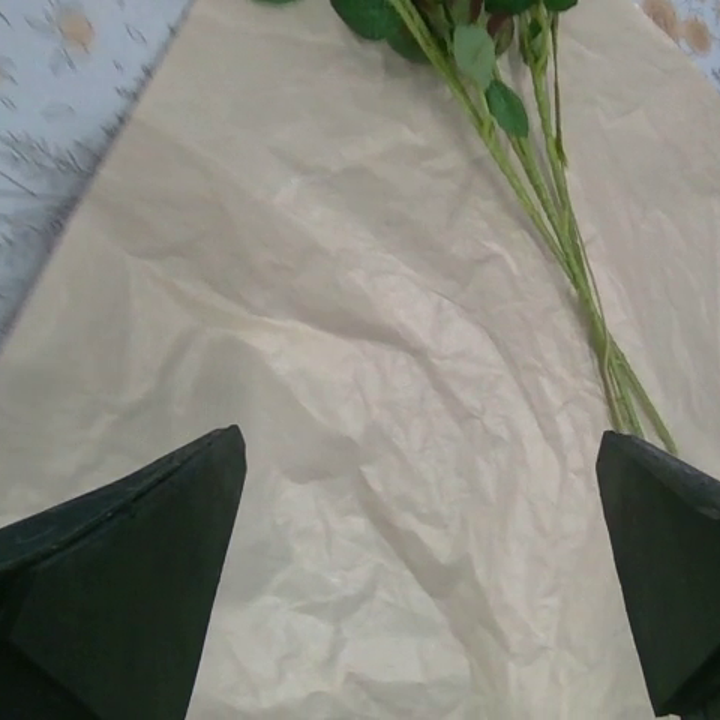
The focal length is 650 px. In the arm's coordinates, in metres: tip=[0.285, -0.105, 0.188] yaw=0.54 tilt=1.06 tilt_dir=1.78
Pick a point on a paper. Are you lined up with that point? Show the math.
Paper: pixel (302, 288)
Spot straight below the gripper: (239, 440)
Gap right in the picture ≈ 0.026 m
Gap up in the picture ≈ 0.072 m
Picture right, in the arm's axes = (cos(yaw), sin(yaw)) = (cos(0.54), sin(0.54)) = (0.858, 0.514)
Picture up, in the arm's axes = (-sin(yaw), cos(yaw)) = (-0.514, 0.858)
Move = gap right × picture right + gap up × picture up = 0.026 × (0.858, 0.514) + 0.072 × (-0.514, 0.858) = (-0.015, 0.075) m
Target = tip + move = (0.285, -0.105) + (-0.015, 0.075) = (0.270, -0.030) m
Length of the move = √((-0.015)² + 0.075²) = 0.076 m
Lined up (within 0.02 m)? 0.076 ≥ 0.02, so no
